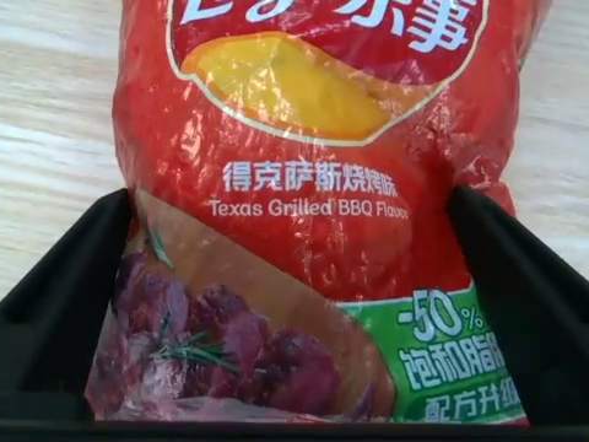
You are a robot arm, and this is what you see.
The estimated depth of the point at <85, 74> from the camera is 16.1 centimeters.
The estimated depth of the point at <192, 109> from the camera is 9.0 centimeters.
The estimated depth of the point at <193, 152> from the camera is 8.9 centimeters.
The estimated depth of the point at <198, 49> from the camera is 9.2 centimeters.
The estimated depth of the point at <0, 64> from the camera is 16.1 centimeters.
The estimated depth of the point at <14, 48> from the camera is 16.2 centimeters.
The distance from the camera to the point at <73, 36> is 16.3 centimeters.
